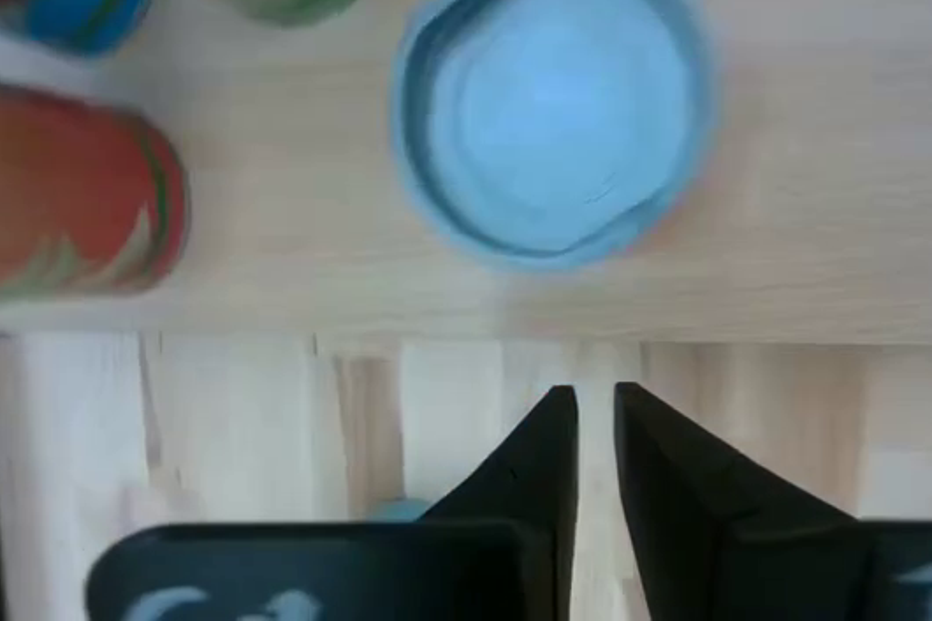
Prompt: please estimate depth for the red can at 69,190
Answer in millimetres. No need to be exact. Write numbers in words.
Response: one hundred fifty-six millimetres

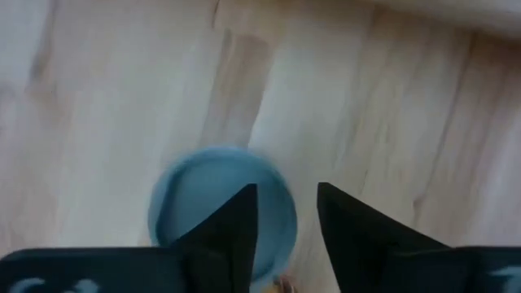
Prompt: please estimate depth for the blue-topped can at 195,203
Answer in millimetres. No need to be exact. Write numbers in words.
Response: one hundred twenty-nine millimetres

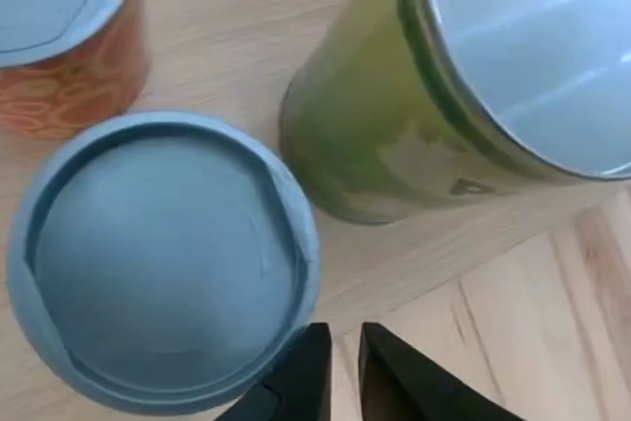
Prompt: please estimate depth for the low can at 166,262
Answer in millimetres. No need to be exact. Write numbers in words.
Response: ninety-nine millimetres

